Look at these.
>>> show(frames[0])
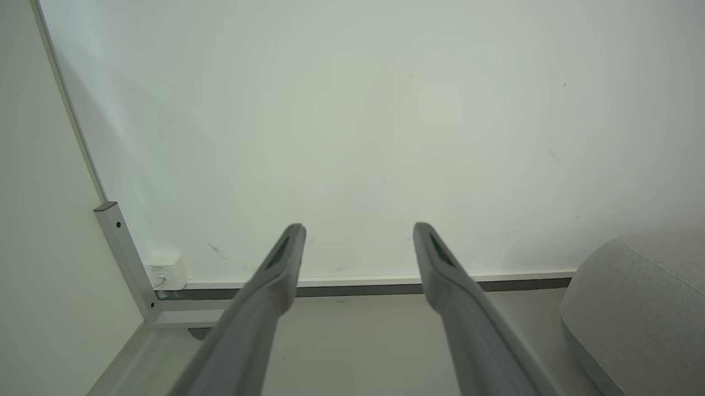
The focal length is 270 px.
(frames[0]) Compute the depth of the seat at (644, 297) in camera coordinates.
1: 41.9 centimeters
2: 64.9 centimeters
1
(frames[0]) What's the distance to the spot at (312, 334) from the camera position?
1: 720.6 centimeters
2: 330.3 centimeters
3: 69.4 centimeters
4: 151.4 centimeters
3
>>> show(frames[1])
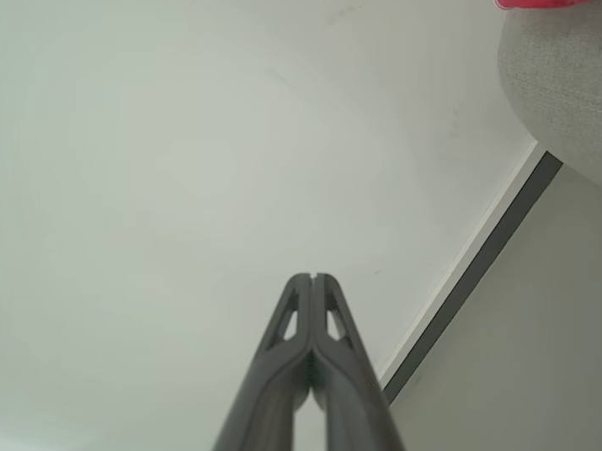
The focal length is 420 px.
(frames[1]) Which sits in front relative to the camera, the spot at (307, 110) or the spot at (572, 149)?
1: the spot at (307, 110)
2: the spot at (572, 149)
2
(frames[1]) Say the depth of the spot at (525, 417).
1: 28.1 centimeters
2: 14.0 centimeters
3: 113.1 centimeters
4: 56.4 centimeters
4
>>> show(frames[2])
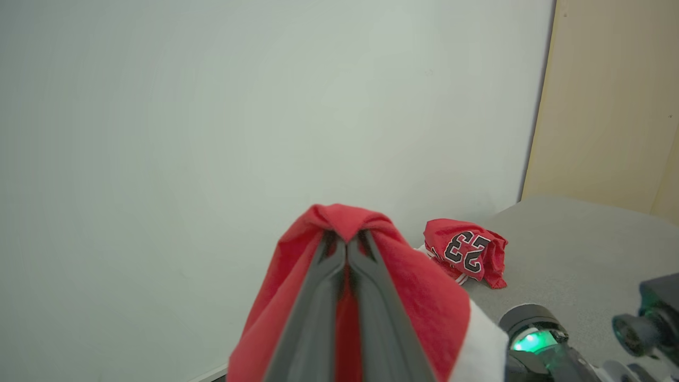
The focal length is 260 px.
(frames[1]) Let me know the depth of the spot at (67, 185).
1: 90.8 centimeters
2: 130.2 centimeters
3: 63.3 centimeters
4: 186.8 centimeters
3
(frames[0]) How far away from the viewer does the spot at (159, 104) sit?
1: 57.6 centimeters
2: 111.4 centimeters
1
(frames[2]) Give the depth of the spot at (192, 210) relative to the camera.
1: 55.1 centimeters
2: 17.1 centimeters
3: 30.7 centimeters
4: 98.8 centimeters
1
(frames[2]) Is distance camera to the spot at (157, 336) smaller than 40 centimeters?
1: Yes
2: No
2
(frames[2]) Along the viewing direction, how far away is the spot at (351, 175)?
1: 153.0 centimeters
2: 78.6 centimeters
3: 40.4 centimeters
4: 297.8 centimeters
2
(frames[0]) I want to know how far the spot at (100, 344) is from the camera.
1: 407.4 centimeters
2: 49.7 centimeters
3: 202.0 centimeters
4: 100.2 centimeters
2
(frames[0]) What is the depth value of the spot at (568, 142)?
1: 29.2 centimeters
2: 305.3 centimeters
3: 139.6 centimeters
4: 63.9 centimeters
4
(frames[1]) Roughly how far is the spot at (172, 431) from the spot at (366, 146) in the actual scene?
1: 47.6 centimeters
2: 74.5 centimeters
2
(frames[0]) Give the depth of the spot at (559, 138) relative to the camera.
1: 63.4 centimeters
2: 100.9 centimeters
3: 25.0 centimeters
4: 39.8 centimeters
1
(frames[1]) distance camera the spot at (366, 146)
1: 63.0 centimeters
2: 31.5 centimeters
1
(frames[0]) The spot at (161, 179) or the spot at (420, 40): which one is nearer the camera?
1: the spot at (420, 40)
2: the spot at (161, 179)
1
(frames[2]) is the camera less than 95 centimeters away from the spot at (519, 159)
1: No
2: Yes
1
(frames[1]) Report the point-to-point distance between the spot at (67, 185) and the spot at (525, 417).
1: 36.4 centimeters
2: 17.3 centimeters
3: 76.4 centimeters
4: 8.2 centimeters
3
